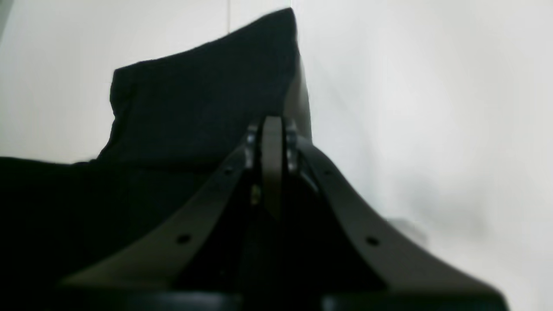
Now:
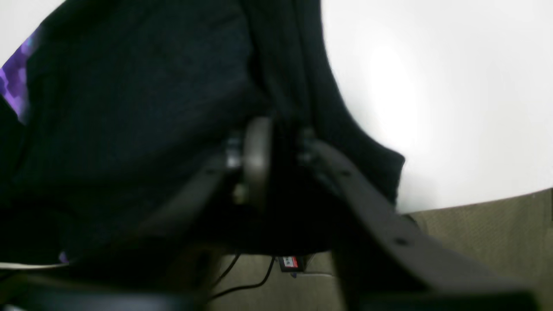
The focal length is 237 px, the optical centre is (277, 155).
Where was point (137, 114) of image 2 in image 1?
out of view
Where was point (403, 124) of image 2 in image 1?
out of view
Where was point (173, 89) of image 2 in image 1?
out of view
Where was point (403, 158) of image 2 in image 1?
out of view
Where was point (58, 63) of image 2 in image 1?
out of view
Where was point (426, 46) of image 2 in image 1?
out of view
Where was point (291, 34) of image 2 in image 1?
out of view
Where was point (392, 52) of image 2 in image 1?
out of view
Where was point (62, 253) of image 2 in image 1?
out of view
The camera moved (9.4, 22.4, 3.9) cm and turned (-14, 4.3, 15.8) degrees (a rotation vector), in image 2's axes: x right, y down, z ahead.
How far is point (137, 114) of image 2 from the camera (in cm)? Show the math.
In image 1: out of view, so can't triangulate
Estimated depth ≈ 15.5 cm
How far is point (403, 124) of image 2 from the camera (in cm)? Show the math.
In image 1: out of view, so can't triangulate
Estimated depth ≈ 13.0 cm
